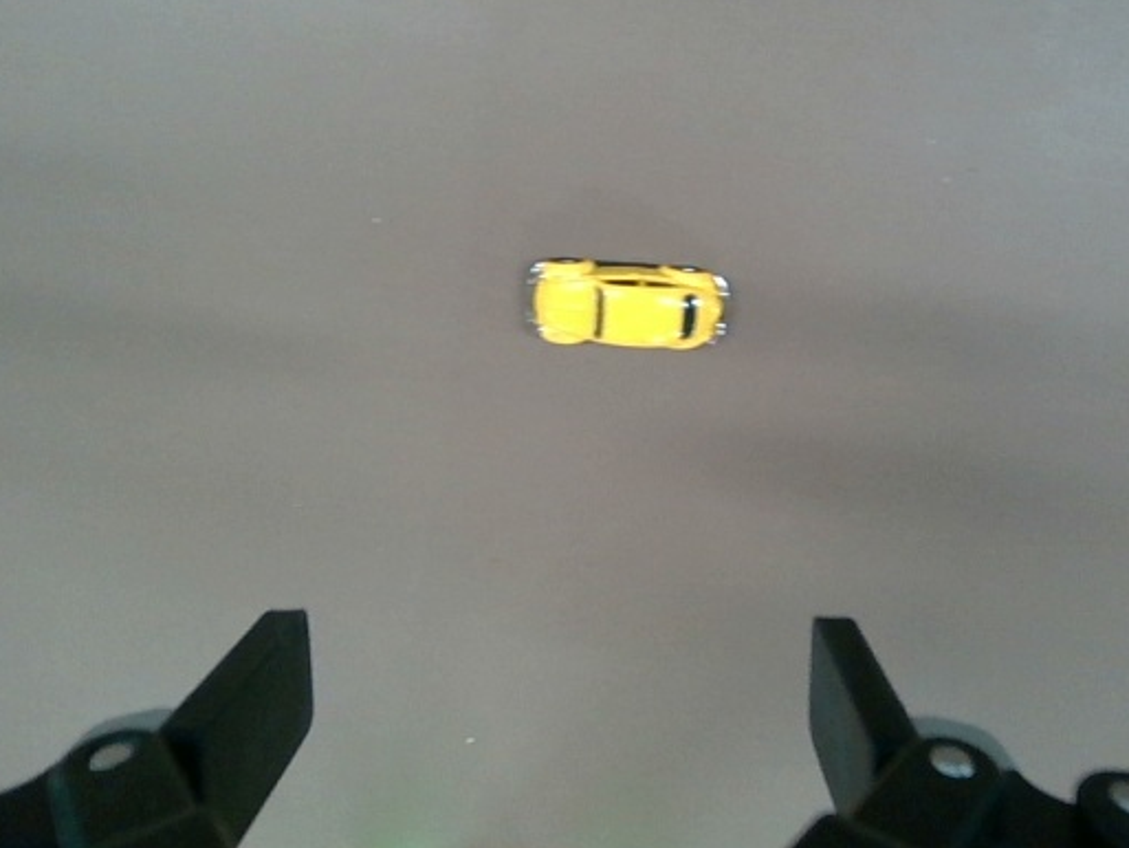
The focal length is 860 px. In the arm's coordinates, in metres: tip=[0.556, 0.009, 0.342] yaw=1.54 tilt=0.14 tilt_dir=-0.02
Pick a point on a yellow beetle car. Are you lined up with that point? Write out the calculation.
Yellow beetle car: at (586, 300)
Where the gripper would land: (596, 291)
Error right in the picture ≈ -0.006 m
Error up in the picture ≈ -0.005 m
Picture right, in the arm's axes = (cos(yaw), sin(yaw)) = (cos(1.54), sin(1.54)) = (0.031, 1.000)
Picture up, in the arm's axes = (-sin(yaw), cos(yaw)) = (-1.000, 0.031)
Move = error right × picture right + error up × picture up = -0.006 × (0.031, 1.000) + (-0.005) × (-1.000, 0.031) = (0.005, -0.006) m
Target = tip + move = (0.556, 0.009) + (0.005, -0.006) = (0.561, 0.003) m
Distance to move = √(0.005² + (-0.006)²) = 0.008 m
Lined up (within 0.02 m)? 0.008 < 0.02, so yes
